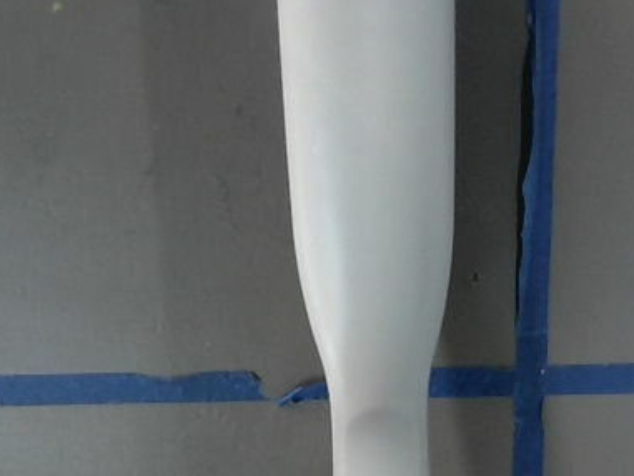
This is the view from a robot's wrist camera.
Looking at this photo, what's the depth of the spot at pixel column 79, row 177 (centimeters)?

~22.8 centimeters.

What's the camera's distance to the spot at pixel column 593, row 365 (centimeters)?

~23.2 centimeters.

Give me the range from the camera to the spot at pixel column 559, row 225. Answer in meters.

~0.226 meters.

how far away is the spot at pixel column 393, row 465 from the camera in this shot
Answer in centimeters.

~17.2 centimeters.

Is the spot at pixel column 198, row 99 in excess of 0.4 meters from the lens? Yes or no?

No.

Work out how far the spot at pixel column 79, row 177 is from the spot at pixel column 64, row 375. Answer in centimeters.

~6.0 centimeters.

